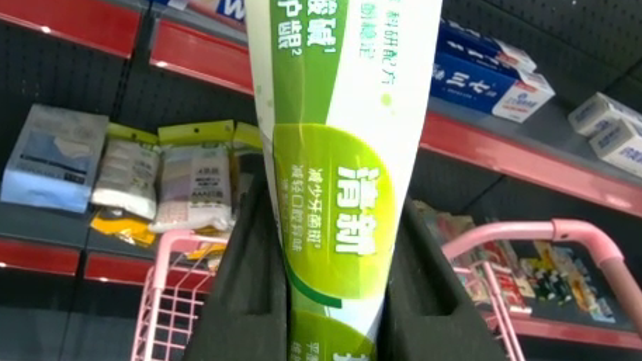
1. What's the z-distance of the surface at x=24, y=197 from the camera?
Looks like 25.4 inches.
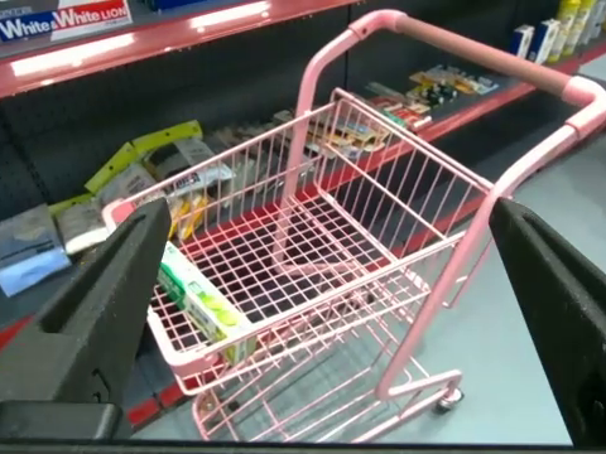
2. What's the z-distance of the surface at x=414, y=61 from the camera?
Looks like 51.8 inches.
